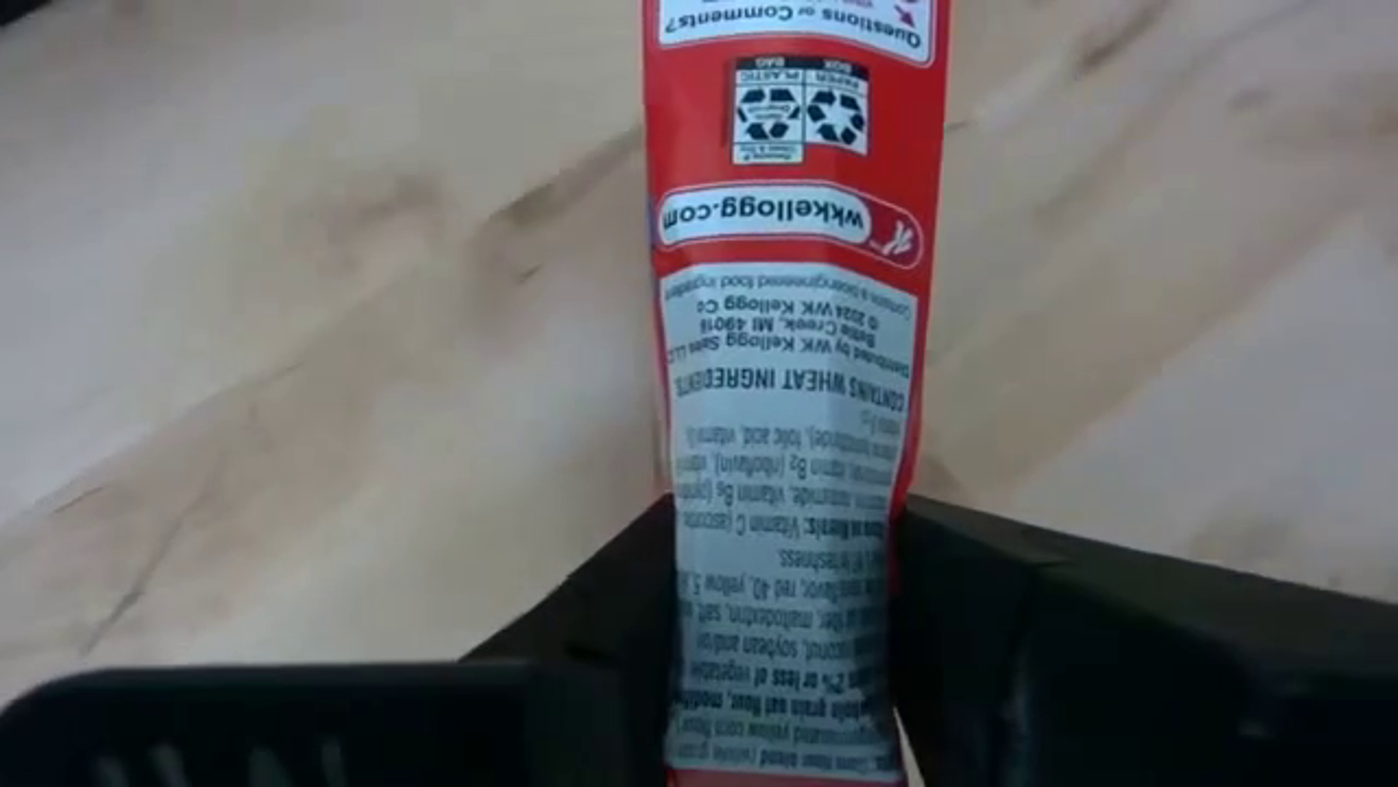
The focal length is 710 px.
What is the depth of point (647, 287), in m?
0.184
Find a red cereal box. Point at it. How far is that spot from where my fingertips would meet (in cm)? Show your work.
Where the fingertips would meet: pixel (770, 524), depth ~ 11.0 cm
Red cereal box: pixel (787, 329), depth ~ 8.4 cm
Forward = object depth - fingertip depth = 8.4 - 11.0 = -2.6 cm
Right of the fingertips ~ 0.0 cm
Down from the fingertips ~ -2.8 cm
Distance = sqrt(forward**2 + right**2 + down**2) = sqrt((-2.6)**2 + 0.0**2 + (-2.8)**2) = 3.8 cm
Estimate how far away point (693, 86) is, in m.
0.092
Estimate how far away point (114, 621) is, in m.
0.160
